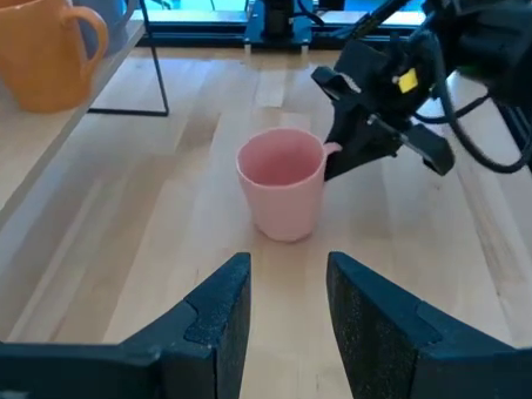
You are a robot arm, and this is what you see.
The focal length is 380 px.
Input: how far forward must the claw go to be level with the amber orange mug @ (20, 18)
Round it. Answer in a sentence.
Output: That'd be 22 centimeters.
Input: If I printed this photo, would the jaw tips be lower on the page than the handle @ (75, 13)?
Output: Yes.
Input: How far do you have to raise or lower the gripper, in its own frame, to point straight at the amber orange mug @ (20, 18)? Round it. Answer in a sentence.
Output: Move 9 centimeters up.
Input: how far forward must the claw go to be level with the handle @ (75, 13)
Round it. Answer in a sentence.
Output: That'd be 25 centimeters.
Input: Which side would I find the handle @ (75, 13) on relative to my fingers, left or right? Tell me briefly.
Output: Left, I think.
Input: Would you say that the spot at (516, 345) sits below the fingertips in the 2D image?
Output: Yes.
